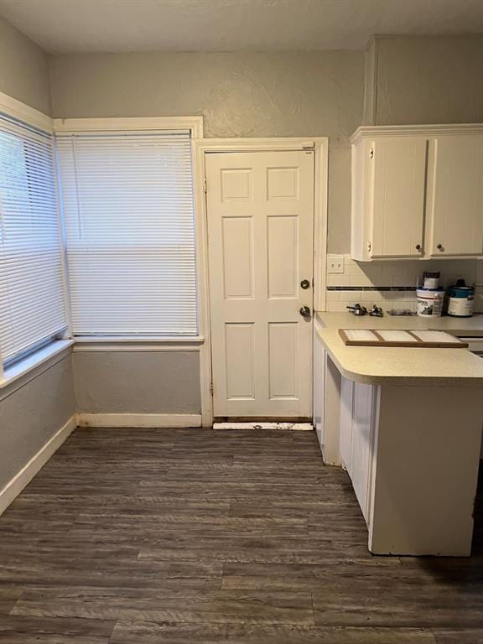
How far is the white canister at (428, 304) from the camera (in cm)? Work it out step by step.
Edges: (415, 302), (443, 302)
True size ≈ 18.7 cm
Size in the image = 443 − 415 = 28 px
Focal length ≈ 460 px
Depth = focal length × true size ÷ size in the image = 460 × 18.7 ÷ 28 = 307.2 cm
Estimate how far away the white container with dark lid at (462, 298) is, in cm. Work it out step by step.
Edges: (461, 278), (461, 317)
True size ≈ 25.4 cm
Size in the image = 317 − 278 = 39 px
Depth = focal length × true size ÷ size in the image = 460 × 25.4 ÷ 39 = 299.6 cm
